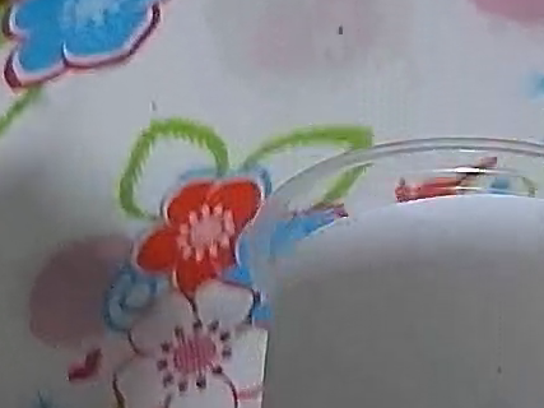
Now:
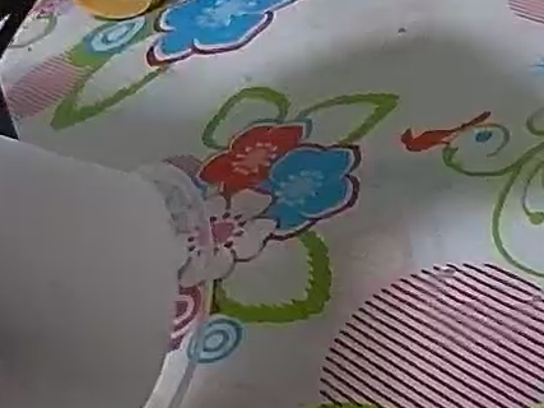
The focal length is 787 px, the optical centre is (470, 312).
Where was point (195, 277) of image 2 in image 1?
out of view
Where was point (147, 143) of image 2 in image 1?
[45, 213]
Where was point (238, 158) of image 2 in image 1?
[183, 234]
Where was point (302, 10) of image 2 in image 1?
[196, 2]
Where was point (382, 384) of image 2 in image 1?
out of view
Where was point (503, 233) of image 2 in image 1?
out of view
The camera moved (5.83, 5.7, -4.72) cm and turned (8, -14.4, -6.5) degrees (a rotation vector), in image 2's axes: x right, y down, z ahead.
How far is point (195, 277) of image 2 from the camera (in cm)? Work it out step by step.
In image 1: out of view, so can't triangulate
Estimated depth ≈ 23.0 cm
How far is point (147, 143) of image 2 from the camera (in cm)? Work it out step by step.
In image 1: (45, 213)
Lens distortion: too large to triangulate
Estimated depth ≈ 28.7 cm
